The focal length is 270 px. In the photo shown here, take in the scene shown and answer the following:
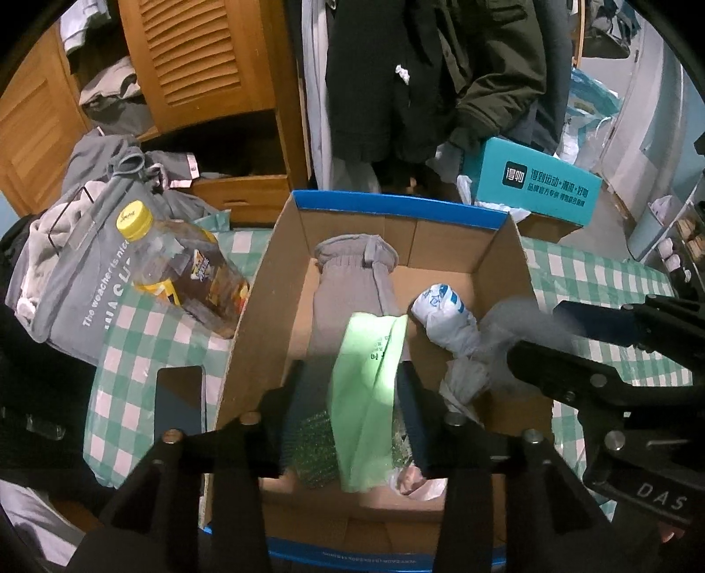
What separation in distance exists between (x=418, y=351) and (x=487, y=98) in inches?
18.24

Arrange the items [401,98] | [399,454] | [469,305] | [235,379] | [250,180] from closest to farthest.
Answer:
1. [235,379]
2. [399,454]
3. [469,305]
4. [401,98]
5. [250,180]

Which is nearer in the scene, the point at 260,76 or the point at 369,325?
the point at 369,325

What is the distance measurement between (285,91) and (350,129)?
9.40 inches

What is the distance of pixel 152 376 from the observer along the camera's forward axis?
275mm

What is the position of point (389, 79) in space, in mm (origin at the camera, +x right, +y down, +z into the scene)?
(71, -399, 374)

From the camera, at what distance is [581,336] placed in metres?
0.10

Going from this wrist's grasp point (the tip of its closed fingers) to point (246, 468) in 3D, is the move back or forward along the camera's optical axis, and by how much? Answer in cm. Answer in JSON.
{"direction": "back", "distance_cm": 7.3}

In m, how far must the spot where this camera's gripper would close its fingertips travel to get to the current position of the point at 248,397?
0.12

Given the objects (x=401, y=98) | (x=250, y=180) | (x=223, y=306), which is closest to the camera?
(x=223, y=306)

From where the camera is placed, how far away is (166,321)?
31.6 cm

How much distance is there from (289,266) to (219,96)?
1.796ft

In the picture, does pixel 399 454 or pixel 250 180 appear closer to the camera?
pixel 399 454

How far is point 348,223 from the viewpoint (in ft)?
0.92

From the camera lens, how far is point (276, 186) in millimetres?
706

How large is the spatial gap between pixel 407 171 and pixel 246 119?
57.6cm

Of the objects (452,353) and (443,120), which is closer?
(452,353)

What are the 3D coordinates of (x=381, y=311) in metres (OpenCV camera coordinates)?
(0.030, 0.014, 0.266)

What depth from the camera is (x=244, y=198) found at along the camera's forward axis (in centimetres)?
75.2

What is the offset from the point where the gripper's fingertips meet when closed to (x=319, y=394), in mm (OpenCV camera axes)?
(-29, 56, 108)

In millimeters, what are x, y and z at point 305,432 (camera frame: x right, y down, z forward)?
(-41, 120, 217)

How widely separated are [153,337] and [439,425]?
380mm

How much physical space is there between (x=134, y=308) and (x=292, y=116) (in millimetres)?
571

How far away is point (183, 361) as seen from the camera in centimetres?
29.1

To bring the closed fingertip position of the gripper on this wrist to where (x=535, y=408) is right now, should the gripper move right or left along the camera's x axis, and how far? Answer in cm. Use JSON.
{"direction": "right", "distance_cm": 13.9}

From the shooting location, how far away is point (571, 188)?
0.41 m

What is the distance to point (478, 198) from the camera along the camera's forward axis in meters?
0.47
